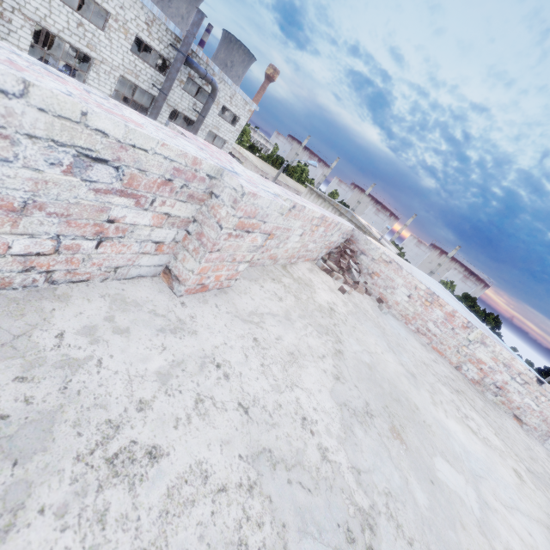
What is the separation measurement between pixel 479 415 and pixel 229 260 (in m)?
4.10

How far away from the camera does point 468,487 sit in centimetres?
210

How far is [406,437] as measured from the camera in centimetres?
211

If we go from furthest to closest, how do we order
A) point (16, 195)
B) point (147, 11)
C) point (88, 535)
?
1. point (147, 11)
2. point (16, 195)
3. point (88, 535)

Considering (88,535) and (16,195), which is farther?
(16,195)

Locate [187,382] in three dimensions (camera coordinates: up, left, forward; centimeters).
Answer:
(-50, 41, 129)

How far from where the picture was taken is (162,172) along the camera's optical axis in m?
1.23

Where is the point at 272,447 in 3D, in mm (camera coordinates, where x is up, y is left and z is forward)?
(-814, 10, 1299)

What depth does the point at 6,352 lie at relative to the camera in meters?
0.94

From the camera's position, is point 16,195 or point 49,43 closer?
point 16,195

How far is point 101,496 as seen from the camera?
0.81 metres

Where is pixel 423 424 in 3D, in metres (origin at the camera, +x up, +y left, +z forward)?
(-1.34, -1.32, 2.45)

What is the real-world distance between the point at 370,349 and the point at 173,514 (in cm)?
265

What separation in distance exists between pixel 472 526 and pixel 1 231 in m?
2.92

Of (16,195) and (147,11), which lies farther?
(147,11)

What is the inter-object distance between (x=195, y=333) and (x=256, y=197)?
85cm

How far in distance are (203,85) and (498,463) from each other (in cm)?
2747

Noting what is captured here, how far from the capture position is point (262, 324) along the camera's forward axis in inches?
82.7

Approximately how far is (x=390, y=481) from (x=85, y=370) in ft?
5.68

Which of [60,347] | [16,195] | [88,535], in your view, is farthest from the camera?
[60,347]

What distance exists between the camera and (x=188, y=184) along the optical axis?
1.40 metres

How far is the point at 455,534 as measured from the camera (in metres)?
1.60

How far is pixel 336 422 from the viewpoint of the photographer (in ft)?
5.68
